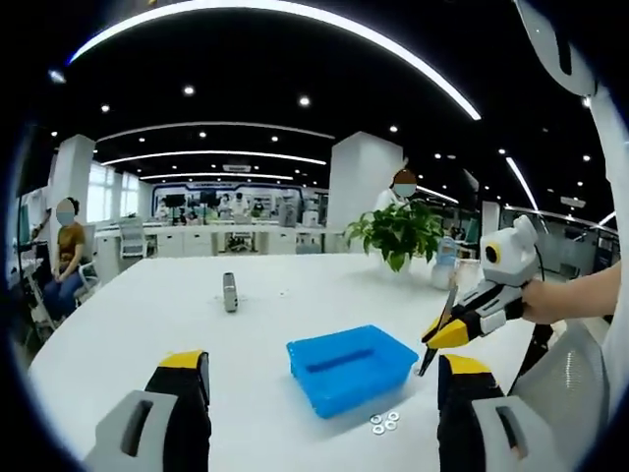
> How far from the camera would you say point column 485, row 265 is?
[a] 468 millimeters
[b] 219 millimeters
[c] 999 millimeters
b
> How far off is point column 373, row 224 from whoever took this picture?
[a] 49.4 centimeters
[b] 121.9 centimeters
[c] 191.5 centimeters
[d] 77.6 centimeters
d
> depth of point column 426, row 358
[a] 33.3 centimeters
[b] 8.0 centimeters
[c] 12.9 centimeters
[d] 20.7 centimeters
d
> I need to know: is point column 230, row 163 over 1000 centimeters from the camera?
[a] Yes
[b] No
b
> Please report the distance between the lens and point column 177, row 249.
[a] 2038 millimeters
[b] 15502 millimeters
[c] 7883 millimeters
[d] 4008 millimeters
a
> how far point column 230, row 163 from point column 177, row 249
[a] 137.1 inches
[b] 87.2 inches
a
